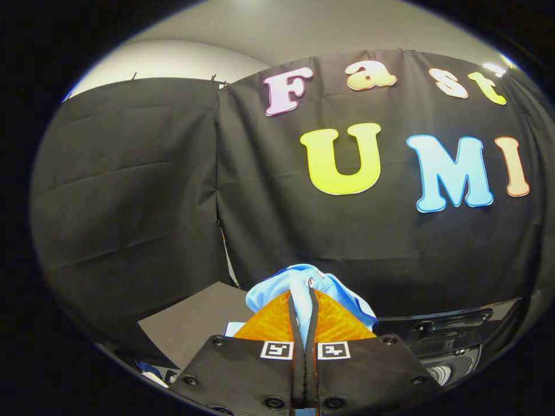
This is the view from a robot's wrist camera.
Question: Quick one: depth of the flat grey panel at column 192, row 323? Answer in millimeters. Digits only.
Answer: 308

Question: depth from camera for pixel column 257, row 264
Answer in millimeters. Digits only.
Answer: 883

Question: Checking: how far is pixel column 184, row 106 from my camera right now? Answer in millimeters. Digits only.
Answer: 792

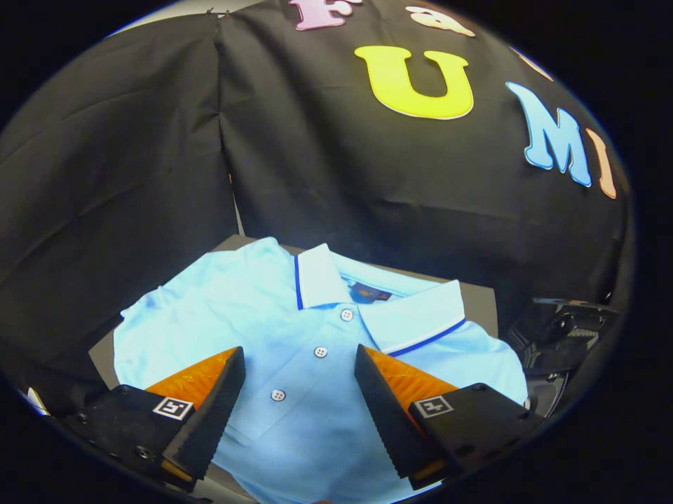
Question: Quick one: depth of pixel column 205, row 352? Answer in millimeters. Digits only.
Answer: 142

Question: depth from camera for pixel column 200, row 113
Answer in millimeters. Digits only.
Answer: 468

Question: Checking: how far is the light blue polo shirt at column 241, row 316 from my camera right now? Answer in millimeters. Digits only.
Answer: 173

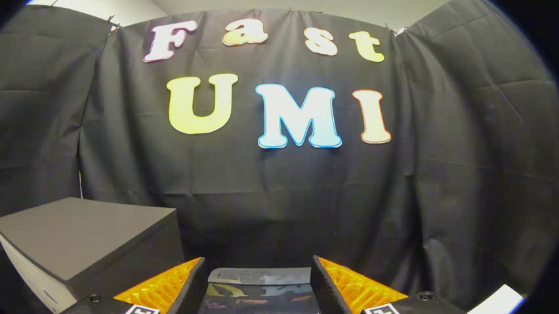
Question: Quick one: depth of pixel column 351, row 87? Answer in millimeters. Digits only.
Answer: 934

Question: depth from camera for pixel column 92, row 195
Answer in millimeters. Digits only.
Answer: 678

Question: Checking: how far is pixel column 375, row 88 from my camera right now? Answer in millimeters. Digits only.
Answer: 948

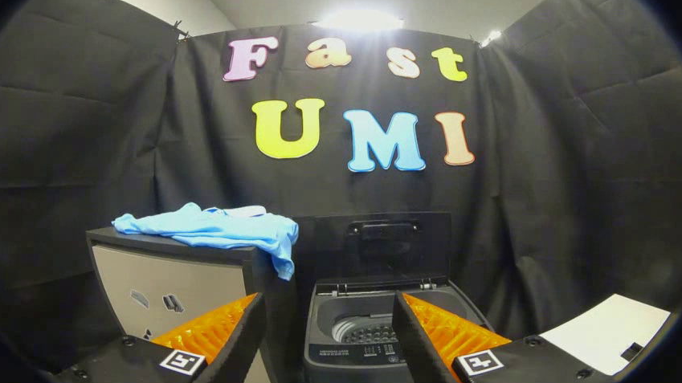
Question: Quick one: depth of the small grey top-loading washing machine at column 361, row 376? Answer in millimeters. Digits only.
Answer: 355

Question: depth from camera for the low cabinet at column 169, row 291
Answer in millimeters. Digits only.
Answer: 336

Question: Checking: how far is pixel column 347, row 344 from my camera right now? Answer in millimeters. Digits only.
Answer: 427

